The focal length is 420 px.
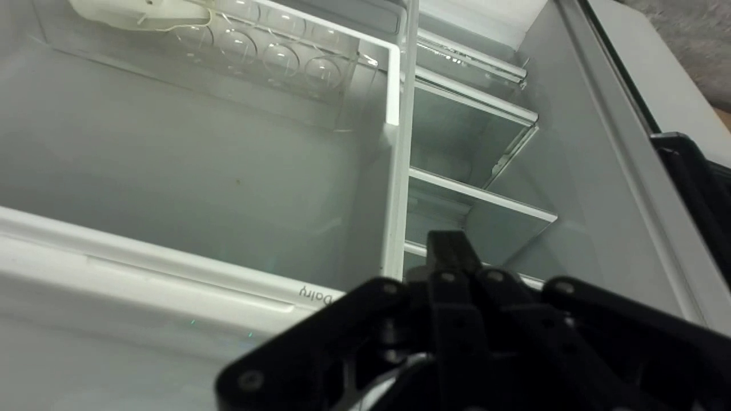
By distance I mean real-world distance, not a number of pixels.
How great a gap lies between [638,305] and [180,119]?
0.470 m

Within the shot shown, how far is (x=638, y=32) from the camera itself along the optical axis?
4.227 ft

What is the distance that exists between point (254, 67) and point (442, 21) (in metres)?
1.133

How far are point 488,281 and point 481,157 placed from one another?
1381 millimetres

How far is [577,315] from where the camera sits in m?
0.113

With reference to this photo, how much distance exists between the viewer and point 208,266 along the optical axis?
0.267 meters

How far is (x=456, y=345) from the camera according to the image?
0.298 feet

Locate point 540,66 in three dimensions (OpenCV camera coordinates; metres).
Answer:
(0.540, -0.439, 1.311)

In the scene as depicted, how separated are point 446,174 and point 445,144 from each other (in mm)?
109

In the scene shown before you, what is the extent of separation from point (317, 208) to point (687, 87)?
3.763ft

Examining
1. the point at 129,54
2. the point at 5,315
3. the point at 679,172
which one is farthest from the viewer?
the point at 679,172

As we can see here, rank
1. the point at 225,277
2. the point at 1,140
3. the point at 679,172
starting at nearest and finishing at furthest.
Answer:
1. the point at 225,277
2. the point at 1,140
3. the point at 679,172

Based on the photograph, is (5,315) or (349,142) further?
(349,142)

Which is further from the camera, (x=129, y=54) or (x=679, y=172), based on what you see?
(x=679, y=172)

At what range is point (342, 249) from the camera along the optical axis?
0.439 meters

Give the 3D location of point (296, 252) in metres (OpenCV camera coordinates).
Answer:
(-0.072, 0.046, 0.427)

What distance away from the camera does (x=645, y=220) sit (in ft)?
2.487

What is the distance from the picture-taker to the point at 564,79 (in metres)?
1.157

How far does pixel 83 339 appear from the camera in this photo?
306 millimetres

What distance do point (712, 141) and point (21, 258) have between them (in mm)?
1173

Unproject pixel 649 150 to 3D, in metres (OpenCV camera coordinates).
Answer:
(0.547, -0.110, 0.815)

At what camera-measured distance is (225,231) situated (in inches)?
16.44

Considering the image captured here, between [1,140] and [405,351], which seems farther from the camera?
[1,140]
